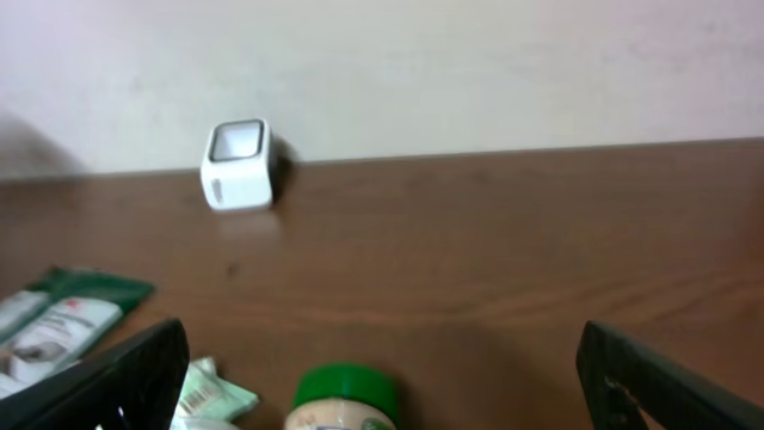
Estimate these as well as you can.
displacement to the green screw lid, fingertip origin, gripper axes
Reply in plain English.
For the jaws to reach the green screw lid, they need to travel 0.7in to the left, 4.2in down and 3.5in forward.
